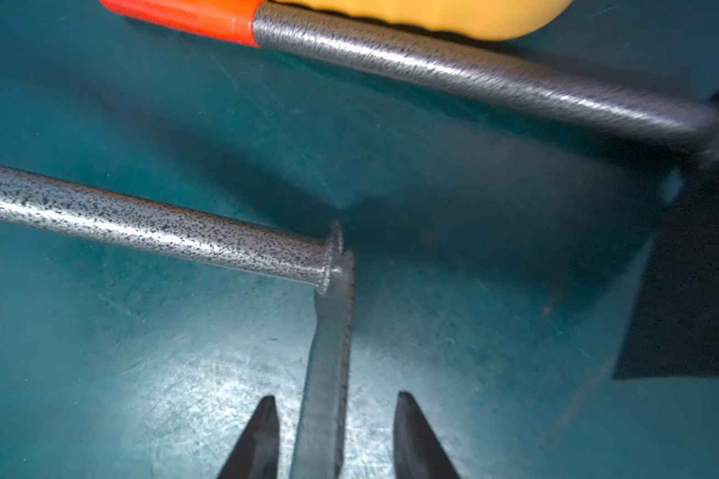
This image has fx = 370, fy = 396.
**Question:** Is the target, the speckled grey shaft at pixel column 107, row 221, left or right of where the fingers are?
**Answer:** left

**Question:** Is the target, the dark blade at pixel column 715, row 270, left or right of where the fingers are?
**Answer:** right

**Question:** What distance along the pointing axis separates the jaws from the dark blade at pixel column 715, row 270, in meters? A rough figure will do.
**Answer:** 0.05 m

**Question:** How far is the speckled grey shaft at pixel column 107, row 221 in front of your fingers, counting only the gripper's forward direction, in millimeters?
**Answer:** 72 mm

